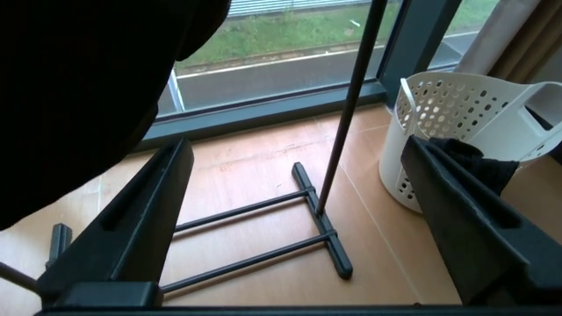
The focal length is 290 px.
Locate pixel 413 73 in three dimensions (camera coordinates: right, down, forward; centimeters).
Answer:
(46.2, -29.6, 98.6)

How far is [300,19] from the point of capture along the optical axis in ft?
3.151

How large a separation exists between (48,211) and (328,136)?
98.3cm

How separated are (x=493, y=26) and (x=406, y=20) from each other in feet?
0.886

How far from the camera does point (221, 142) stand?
3.595 feet

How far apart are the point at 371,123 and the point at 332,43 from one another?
0.354 meters

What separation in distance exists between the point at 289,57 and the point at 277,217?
1.887 feet

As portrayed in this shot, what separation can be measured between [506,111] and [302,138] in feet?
2.152

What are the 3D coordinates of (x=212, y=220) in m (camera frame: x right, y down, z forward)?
(-0.201, 0.185, 0.866)

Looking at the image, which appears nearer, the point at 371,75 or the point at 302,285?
the point at 302,285

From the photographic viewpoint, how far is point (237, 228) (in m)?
0.873

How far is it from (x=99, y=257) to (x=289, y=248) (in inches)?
28.63

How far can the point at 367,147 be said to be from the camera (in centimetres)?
108.4

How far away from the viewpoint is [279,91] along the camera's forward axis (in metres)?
1.160

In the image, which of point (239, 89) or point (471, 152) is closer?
point (471, 152)

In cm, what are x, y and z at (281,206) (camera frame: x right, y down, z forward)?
(0.8, 15.3, 92.6)

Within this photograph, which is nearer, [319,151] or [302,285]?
[302,285]

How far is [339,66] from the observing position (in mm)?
1168

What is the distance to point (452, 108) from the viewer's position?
983 millimetres

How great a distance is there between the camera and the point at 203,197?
3.087 ft

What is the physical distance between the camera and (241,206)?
91.8 centimetres
